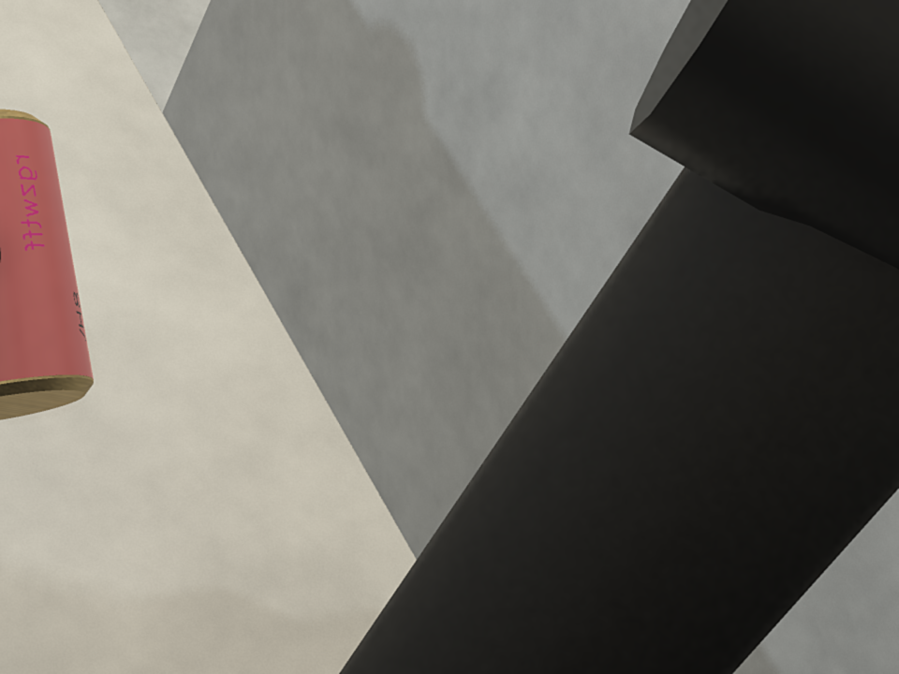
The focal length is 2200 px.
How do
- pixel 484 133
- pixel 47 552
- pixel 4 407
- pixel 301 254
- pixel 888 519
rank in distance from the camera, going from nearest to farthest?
pixel 4 407 < pixel 47 552 < pixel 888 519 < pixel 484 133 < pixel 301 254

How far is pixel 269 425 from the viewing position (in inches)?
42.66

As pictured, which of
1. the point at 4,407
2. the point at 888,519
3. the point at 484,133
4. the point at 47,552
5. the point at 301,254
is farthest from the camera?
the point at 301,254

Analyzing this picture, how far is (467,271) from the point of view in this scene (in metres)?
1.59

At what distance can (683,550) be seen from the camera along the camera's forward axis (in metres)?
0.49

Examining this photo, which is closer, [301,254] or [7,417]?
[7,417]

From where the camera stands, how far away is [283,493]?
106.1 cm

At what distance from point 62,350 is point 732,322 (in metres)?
0.43

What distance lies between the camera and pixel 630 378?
0.48 meters

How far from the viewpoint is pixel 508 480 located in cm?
52.1

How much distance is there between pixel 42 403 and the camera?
0.85 metres

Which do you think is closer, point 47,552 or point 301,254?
point 47,552

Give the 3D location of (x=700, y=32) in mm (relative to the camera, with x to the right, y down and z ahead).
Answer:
(47, -57, 411)

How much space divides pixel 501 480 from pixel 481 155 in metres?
1.04

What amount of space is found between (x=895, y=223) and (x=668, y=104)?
48 millimetres

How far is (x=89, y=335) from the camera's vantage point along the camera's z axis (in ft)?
3.52

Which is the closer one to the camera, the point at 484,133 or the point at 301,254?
the point at 484,133

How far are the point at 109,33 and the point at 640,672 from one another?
2.528 ft

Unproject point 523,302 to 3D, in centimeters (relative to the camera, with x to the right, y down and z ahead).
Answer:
(5.2, -2.4, 154.4)

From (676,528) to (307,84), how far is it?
4.145 ft

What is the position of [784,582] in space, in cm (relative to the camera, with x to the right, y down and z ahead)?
(7.6, 5.6, 50.0)

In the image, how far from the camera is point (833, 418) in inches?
17.95

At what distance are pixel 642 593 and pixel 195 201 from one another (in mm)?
694
